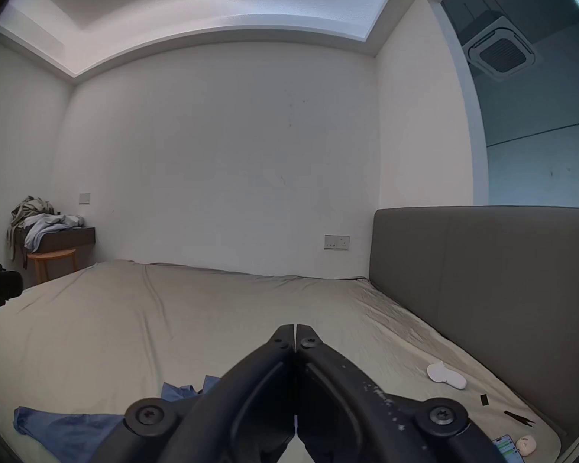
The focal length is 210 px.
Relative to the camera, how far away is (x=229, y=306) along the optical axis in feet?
2.892

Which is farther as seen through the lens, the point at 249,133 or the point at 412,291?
the point at 249,133

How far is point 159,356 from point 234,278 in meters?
0.806

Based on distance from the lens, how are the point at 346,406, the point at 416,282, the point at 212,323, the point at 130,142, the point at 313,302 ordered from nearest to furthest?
1. the point at 346,406
2. the point at 212,323
3. the point at 416,282
4. the point at 313,302
5. the point at 130,142

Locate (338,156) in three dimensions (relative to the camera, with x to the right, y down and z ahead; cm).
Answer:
(33.5, -51.7, 136.8)

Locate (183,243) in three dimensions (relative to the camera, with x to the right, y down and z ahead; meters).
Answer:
(-0.745, 0.085, 1.369)

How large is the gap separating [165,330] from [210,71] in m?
1.736

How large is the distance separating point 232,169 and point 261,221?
403mm

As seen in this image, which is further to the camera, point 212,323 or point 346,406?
point 212,323

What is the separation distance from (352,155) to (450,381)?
1.378 m

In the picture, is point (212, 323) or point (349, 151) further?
point (349, 151)

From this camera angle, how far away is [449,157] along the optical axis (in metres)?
0.694

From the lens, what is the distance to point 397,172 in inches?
45.45

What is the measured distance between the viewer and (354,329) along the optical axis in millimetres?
737

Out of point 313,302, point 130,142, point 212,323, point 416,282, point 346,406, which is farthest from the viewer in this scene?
point 130,142

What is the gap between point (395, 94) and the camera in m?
1.093

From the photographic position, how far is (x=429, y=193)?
0.849 m

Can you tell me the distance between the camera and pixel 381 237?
47.90 inches

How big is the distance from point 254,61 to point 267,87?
0.293 meters

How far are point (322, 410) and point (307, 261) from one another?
136.0 cm

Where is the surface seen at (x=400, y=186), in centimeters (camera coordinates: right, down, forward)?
(65.5, -26.9, 112.0)

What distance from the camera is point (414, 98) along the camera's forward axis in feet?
2.951

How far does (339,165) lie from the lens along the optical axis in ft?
4.503
